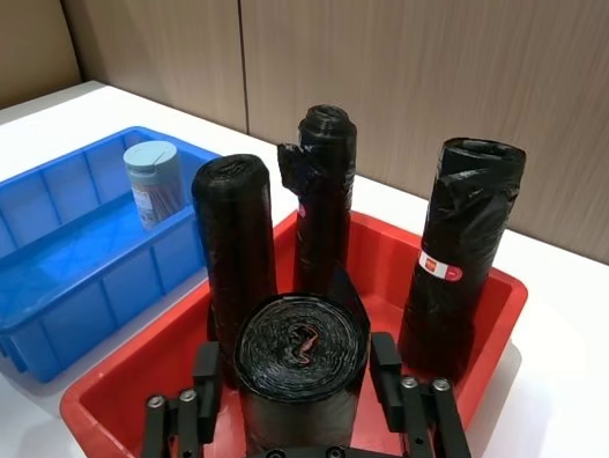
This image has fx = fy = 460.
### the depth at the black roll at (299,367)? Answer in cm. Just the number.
14.5

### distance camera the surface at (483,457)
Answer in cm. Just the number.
28.8

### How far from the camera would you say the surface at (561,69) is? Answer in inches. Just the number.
14.5

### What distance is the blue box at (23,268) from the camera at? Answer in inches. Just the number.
15.8

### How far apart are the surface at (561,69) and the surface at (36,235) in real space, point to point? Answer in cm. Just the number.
48.8

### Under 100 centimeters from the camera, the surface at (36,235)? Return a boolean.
True

